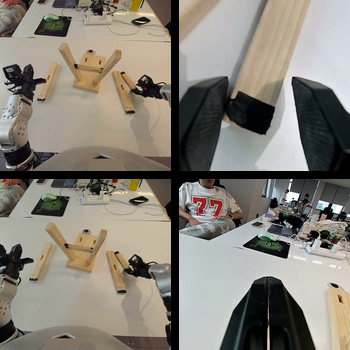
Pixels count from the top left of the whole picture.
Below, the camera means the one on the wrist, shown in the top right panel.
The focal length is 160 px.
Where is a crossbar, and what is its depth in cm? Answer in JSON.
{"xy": [289, 21], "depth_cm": 10.6}
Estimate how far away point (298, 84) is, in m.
0.087
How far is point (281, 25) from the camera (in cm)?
10.4
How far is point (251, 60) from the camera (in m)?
0.096
